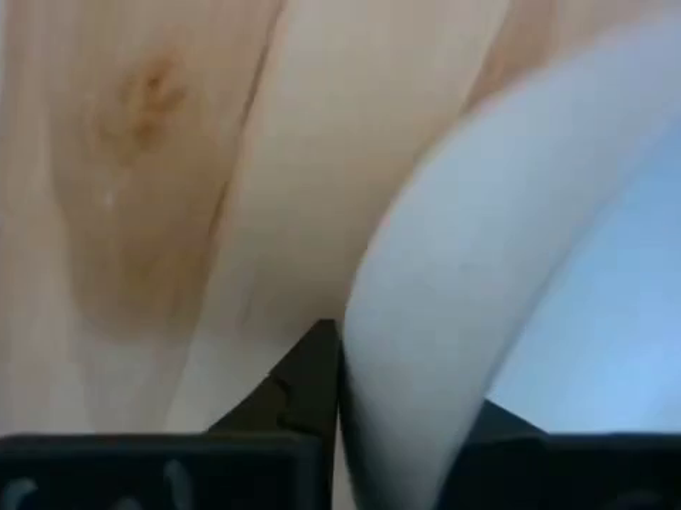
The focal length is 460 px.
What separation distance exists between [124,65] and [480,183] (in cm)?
7.0

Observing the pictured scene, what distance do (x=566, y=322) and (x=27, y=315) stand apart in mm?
135

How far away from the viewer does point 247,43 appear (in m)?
0.096

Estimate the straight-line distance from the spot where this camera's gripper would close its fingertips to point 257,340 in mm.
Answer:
25

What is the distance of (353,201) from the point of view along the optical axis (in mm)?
121

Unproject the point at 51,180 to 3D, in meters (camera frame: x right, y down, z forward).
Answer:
(-0.057, -0.015, 0.086)

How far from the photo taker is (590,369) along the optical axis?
0.454ft

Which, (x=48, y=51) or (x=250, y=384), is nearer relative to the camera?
(x=48, y=51)

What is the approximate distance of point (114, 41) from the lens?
0.276 ft

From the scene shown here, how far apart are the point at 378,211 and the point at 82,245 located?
0.239 feet

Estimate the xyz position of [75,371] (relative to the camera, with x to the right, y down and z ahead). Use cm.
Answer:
(-6.0, 2.7, 9.9)

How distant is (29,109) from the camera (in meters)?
0.081

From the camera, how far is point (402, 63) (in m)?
0.116

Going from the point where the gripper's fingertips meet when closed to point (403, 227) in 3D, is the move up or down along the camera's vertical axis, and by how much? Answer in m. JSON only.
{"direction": "up", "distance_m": 0.025}

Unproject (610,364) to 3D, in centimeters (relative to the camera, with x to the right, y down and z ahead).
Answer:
(7.9, 3.2, 14.0)

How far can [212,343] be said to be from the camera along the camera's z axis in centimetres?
11.3

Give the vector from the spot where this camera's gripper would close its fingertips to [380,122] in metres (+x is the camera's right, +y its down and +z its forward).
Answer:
(0.009, -0.054, 0.008)

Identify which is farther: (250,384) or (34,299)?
(250,384)

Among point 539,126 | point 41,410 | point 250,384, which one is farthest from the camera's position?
point 250,384

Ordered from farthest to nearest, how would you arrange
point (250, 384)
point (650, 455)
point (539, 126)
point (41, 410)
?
point (250, 384), point (41, 410), point (539, 126), point (650, 455)

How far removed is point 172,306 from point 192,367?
0.059 feet

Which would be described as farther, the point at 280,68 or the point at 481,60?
the point at 481,60

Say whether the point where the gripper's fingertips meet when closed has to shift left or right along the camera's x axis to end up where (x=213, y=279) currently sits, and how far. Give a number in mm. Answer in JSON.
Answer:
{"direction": "left", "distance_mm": 32}

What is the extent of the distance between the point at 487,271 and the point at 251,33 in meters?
0.069

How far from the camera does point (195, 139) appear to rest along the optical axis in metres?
0.097

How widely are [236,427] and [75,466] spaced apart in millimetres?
26

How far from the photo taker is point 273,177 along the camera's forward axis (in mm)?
108
